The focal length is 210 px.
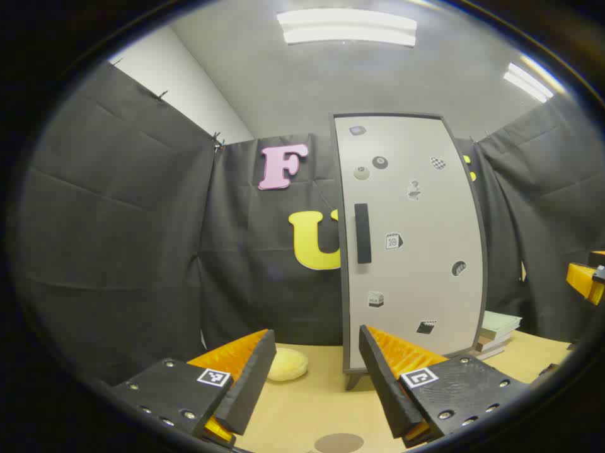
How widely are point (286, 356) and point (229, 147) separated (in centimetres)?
136.9

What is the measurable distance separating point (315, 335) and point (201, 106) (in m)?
2.324

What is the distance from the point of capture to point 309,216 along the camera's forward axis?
1010 millimetres

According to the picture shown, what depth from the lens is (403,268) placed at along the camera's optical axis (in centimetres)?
46.6

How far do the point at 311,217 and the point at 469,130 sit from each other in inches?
116.08

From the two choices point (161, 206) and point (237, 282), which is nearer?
point (161, 206)

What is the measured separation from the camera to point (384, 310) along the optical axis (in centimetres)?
45.0

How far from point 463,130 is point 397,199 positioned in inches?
114.49

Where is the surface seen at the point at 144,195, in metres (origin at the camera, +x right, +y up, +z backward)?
(-0.691, 0.151, -0.669)

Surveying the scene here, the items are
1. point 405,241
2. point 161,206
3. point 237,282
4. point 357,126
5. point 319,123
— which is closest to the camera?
point 405,241

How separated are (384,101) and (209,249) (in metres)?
2.571

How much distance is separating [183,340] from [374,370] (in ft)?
3.341

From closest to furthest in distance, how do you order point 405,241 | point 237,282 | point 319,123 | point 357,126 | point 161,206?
point 405,241
point 357,126
point 161,206
point 237,282
point 319,123

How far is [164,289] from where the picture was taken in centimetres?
70.4

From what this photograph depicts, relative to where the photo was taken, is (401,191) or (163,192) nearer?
(401,191)

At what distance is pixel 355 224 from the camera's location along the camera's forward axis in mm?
518

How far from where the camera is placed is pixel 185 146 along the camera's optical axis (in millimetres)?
930

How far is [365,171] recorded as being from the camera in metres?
0.546

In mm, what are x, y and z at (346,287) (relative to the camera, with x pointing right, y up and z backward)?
(113, -180, -486)

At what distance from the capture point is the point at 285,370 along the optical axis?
0.497m

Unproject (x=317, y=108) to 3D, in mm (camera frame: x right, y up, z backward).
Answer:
(161, 1732, -2181)

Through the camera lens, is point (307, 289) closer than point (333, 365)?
No

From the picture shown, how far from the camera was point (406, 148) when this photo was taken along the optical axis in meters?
0.538
